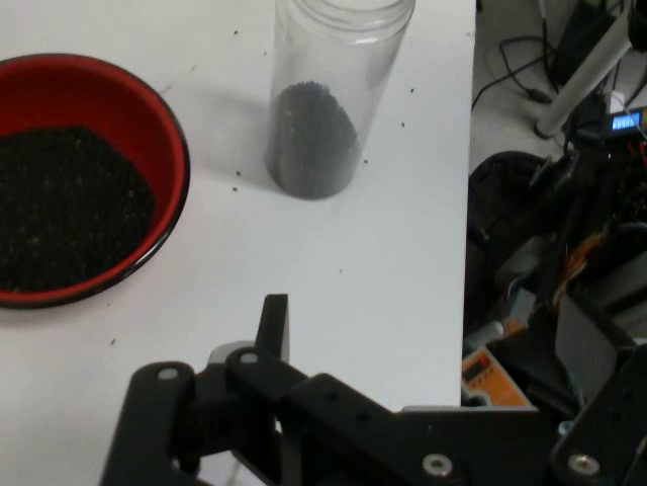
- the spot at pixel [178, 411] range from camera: 4.7 in
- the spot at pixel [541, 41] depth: 48.0 in
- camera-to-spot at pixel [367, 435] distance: 4.1 in
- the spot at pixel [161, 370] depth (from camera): 5.2 in
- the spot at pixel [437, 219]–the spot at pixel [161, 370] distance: 12.6 in
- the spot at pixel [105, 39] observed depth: 17.6 in
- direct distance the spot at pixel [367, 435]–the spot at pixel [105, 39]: 16.6 in
